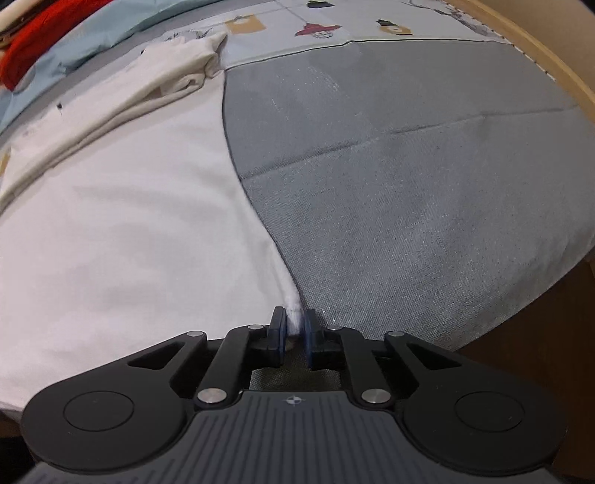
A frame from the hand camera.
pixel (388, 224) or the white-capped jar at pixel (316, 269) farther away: not found
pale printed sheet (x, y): (334, 22)
